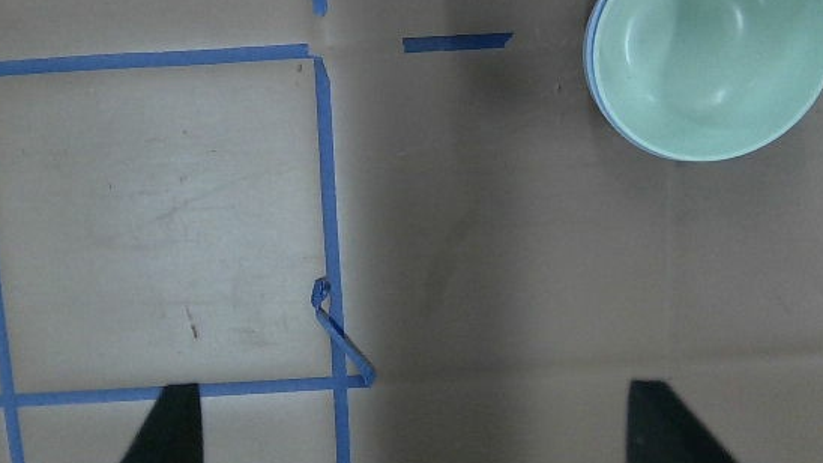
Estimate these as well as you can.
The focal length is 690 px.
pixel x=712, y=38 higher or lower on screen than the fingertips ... higher
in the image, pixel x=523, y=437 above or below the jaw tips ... below
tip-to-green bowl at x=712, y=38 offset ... right: 220mm, up: 92mm, forward: 313mm
